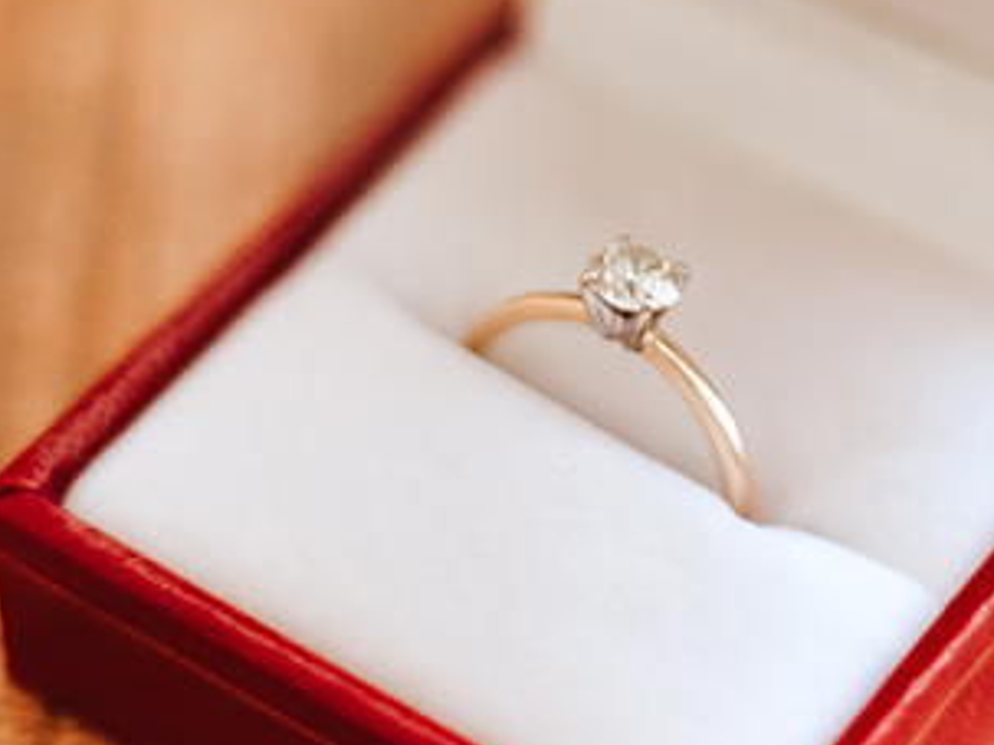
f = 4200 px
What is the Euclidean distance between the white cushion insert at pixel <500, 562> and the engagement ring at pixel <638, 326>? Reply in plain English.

approx 15 mm

